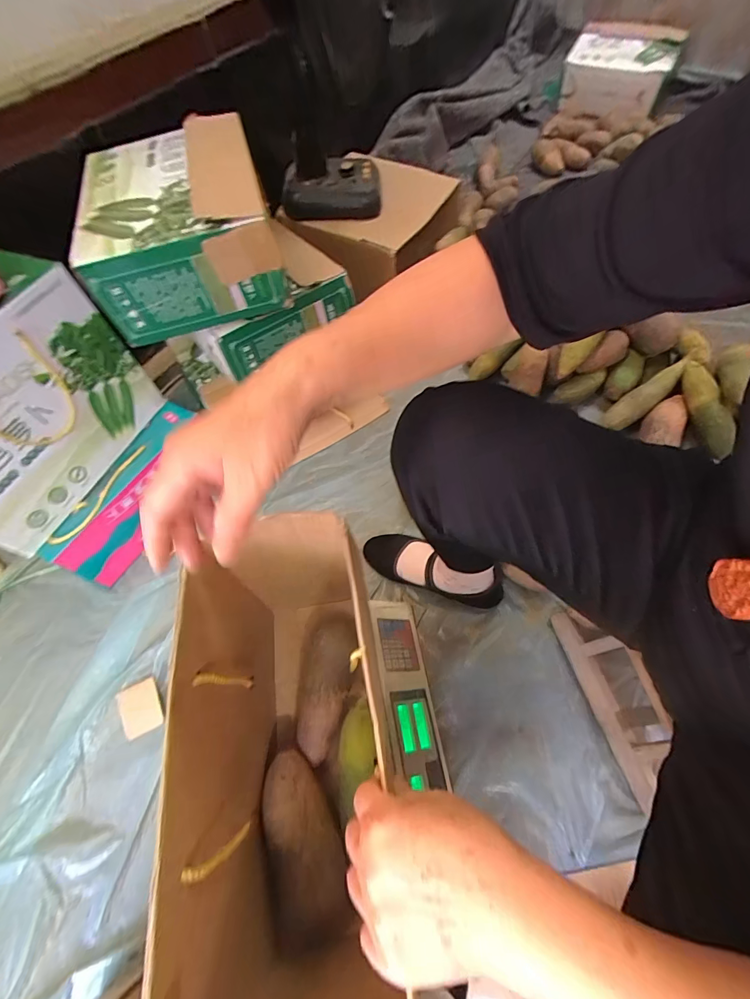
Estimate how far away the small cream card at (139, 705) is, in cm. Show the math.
Edges: (133, 684), (147, 733)
True size ≈ 8.0 cm
Size in pixels = √((147 - 133)² + (733 - 684)²) = 51 px
Focal length ≈ 400 px
Depth = focal length × true size / size in pixels = 400 × 8.0 / 51 = 62.7 cm
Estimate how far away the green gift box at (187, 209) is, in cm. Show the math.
Edges: (138, 140), (195, 331)
True size ≈ 33.2 cm
Size in pixels = √((195 - 138)² + (331 - 140)²) = 199 px
Depth = focal length × true size / size in pixels = 400 × 33.2 / 199 = 66.7 cm
